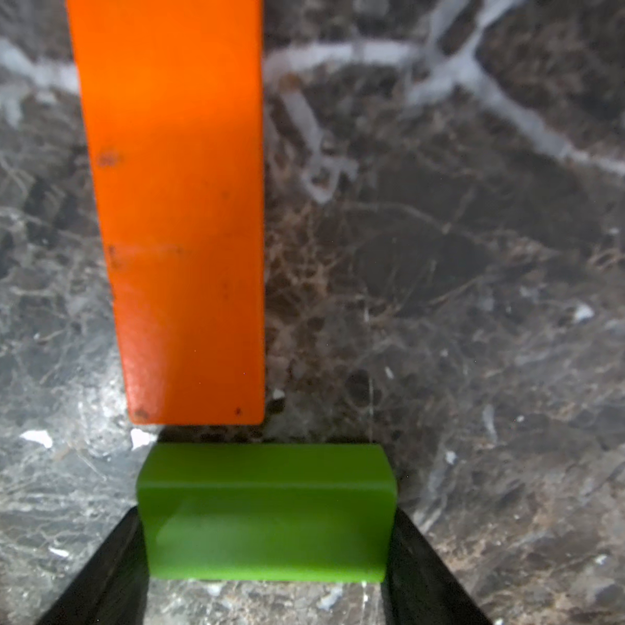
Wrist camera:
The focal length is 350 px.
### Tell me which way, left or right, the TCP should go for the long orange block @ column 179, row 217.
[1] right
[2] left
2

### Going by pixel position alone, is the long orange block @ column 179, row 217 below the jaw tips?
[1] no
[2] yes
1

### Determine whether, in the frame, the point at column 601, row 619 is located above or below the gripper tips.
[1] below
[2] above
1

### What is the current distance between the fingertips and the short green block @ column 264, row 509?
16 mm

